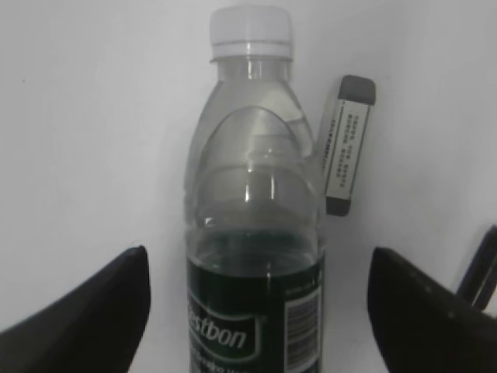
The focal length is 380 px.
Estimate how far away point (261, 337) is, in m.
0.144
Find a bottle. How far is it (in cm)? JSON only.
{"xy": [254, 197], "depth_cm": 14.3}
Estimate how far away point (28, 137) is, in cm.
18.8
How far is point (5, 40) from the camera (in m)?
0.179
